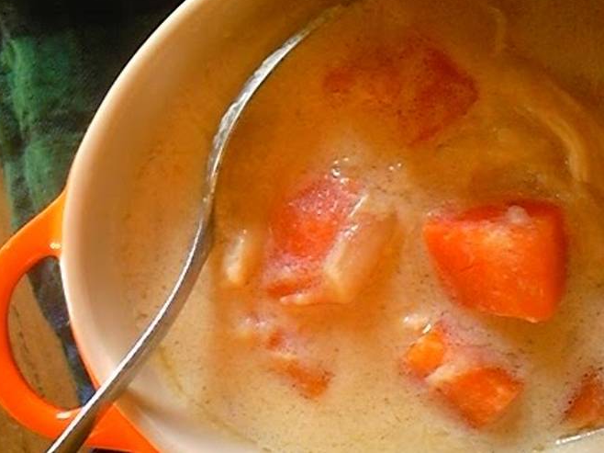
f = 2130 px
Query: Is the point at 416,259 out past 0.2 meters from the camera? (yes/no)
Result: Yes
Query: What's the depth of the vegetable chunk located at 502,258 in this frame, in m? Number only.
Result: 0.428
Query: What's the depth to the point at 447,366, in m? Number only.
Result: 0.441
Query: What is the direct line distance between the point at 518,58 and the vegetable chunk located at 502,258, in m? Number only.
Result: 0.043
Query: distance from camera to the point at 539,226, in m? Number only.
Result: 0.432
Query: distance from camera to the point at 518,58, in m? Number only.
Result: 0.439
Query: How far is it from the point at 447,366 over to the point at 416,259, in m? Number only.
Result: 0.023
